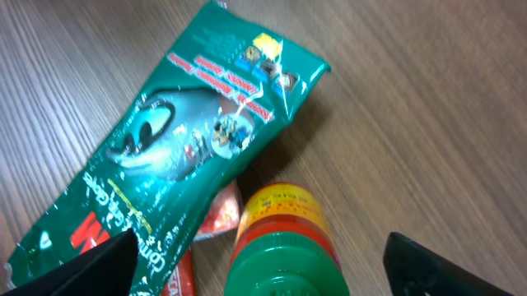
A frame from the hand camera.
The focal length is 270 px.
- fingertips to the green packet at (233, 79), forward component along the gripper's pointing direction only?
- 13.2 cm
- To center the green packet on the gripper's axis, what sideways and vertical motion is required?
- Left 2.2 cm and up 3.4 cm
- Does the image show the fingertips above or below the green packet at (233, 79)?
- Below
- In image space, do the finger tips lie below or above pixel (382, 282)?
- Above
